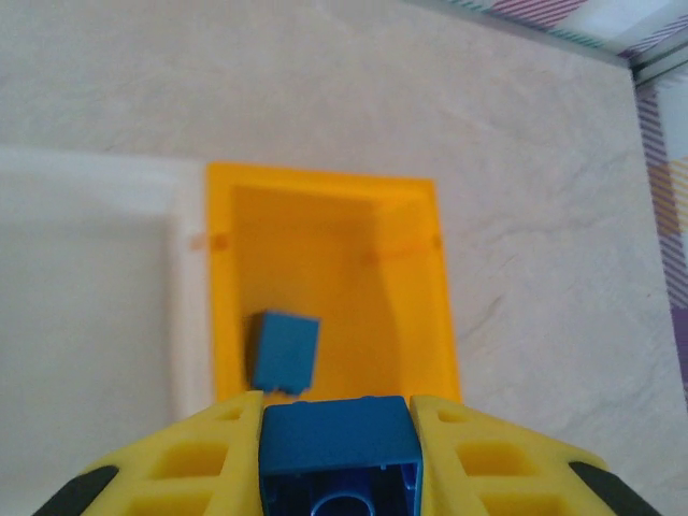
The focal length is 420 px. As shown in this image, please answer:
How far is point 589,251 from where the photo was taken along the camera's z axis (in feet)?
1.30

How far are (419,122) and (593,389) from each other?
279mm

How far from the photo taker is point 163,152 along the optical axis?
244mm

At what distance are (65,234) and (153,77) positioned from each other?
0.10 m

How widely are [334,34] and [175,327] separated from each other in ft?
0.76

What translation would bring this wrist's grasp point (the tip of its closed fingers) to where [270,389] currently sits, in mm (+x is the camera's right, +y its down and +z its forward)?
(-36, 32, 124)

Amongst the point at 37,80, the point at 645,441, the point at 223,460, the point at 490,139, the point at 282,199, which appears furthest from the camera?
the point at 645,441

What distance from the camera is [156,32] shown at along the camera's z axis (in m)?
0.25

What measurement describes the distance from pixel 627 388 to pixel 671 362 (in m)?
0.08

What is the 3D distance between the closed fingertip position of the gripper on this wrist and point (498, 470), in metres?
0.03

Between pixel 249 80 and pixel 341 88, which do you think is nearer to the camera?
pixel 249 80

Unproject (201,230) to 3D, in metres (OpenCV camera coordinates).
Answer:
(-0.055, -0.012, 0.170)

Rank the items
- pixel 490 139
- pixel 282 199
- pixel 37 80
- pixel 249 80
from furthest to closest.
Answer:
1. pixel 490 139
2. pixel 249 80
3. pixel 37 80
4. pixel 282 199

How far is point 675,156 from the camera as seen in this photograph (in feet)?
1.64

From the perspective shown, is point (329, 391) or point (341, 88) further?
point (341, 88)

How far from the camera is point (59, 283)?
0.21 meters

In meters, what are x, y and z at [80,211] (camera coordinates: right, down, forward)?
(-0.136, -0.025, 0.221)

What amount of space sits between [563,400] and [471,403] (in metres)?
0.10

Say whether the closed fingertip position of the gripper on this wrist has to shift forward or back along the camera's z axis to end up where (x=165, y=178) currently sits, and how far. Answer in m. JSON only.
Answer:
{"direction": "forward", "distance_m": 0.077}

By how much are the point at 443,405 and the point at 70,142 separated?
0.23 m

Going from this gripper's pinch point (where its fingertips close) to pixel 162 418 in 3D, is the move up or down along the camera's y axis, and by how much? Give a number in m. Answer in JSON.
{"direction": "down", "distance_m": 0.049}

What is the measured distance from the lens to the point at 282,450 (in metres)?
0.08

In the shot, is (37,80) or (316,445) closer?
(316,445)

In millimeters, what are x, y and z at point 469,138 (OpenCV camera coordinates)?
(109, -101, 350)

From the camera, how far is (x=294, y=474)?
0.07 metres

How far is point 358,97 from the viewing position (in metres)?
0.31

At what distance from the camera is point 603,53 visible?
46.6 centimetres
